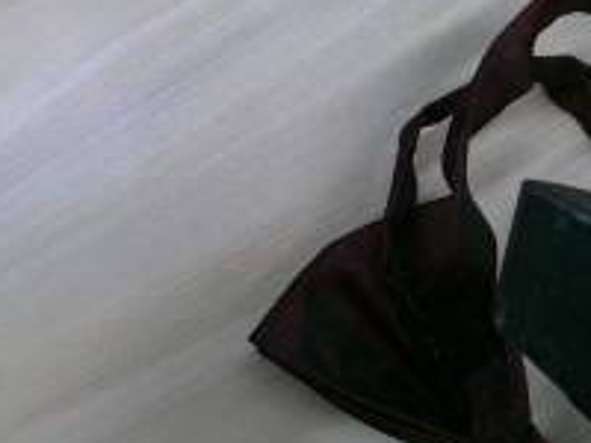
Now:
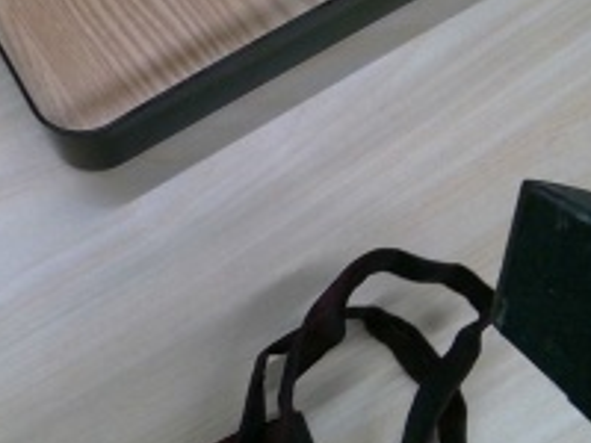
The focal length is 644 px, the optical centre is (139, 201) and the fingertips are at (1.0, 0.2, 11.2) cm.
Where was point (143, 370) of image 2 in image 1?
[253, 155]
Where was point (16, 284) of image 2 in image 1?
[92, 64]
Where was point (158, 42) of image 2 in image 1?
out of view
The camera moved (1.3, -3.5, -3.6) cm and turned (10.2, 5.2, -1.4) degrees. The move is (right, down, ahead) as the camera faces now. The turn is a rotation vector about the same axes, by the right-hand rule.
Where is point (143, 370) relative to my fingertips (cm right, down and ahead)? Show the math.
Same point in image 1: (253, 155)
Lens distortion: small
With the camera's turn undone = (253, 155) rotated by (-10.2, -5.2, 1.4) degrees = (193, 272)
Parallax in y = 272 - 370 = -98 px
Pixels from centre = 272 - 201 = 71 px
Depth = (focal length · move down - pixels from centre · move ahead) / parallax = (644 · (-3.5) - 71 · (-3.6)) / (-98) = (-2254 - (-255.6)) / (-98) = -1998.4 / (-98) = 20.4 cm
Right of the camera = (x - centre x) · depth / focal length = (143 - 139) · 20.4 / 644 = 0.1 cm
Down from the camera = (y - centre y) · depth / focal length = (370 - 201) · 20.4 / 644 = 5.4 cm
Offset = (right, down, depth) - fingertips = (0.1, 5.4, 20.4) - (1.0, 0.2, 11.2) = (-0.9, 5.2, 9.2) cm
Between the fingers? no
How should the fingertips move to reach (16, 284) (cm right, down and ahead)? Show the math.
Same point in image 1: (92, 64)
Lens distortion: small
With the camera's turn undone = (92, 64) rotated by (-10.2, -5.2, 1.4) degrees = (36, 178)
Parallax in y = 178 - 284 = -106 px
Pixels from centre = 178 - 201 = -23 px
Depth = (focal length · move down - pixels from centre · move ahead) / parallax = (644 · (-3.5) - (-23) · (-3.6)) / (-106) = (-2254 - 82.8) / (-106) = -2336.8 / (-106) = 22.0 cm
Right of the camera = (x - centre x) · depth / focal length = (16 - 139) · 22.0 / 644 = -4.2 cm
Down from the camera = (y - centre y) · depth / focal length = (284 - 201) · 22.0 / 644 = 2.8 cm
Offset = (right, down, depth) - fingertips = (-4.2, 2.8, 22.0) - (1.0, 0.2, 11.2) = (-5.2, 2.6, 10.8) cm
Between the fingers? no
